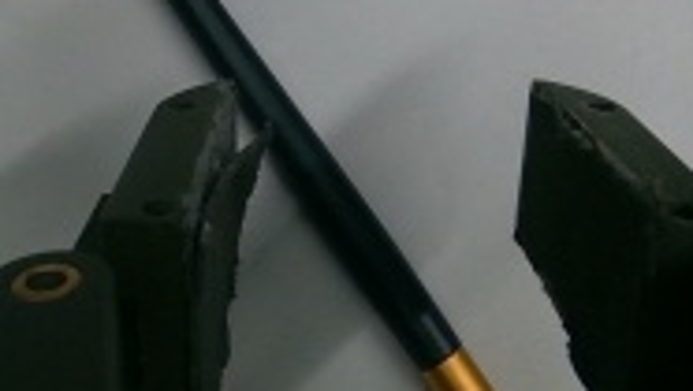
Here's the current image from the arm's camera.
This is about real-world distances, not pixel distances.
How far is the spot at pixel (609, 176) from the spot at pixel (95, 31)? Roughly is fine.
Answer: 3 inches.
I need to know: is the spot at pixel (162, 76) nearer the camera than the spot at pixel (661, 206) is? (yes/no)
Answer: No.
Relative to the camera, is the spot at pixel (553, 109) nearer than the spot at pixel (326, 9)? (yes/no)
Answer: Yes.
